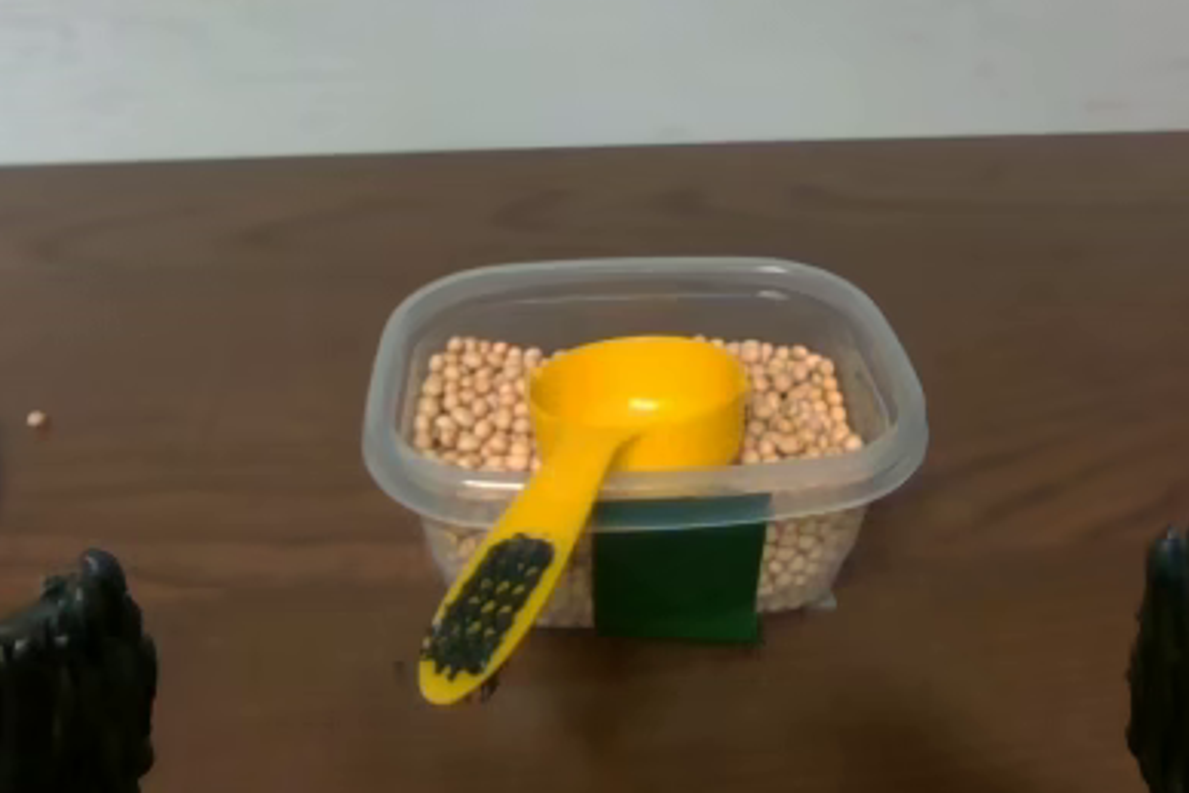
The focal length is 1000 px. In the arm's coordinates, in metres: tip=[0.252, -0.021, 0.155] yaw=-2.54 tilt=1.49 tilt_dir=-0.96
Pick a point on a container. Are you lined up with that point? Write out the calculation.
Container: at (684, 555)
Where the gripper would land if lowered vertically: below the picture
Error right in the picture ≈ 0.015 m
Error up in the picture ≈ 0.137 m
Picture right, in the arm's axes = (cos(yaw), sin(yaw)) = (cos(-2.54), sin(-2.54)) = (-0.824, -0.566)
Picture up, in the arm's axes = (-sin(yaw), cos(yaw)) = (0.566, -0.824)
Move = error right * picture right + error up * picture up = 0.015 * (-0.824, -0.566) + 0.137 * (0.566, -0.824) = (0.065, -0.121) m
New position = tip + move = (0.252, -0.021) + (0.065, -0.121) = (0.317, -0.142) m
Distance to move = sqrt(0.065^2 + (-0.121)^2) = 0.137 m
Lined up (within 0.02 m)? 0.137 >= 0.02, so no
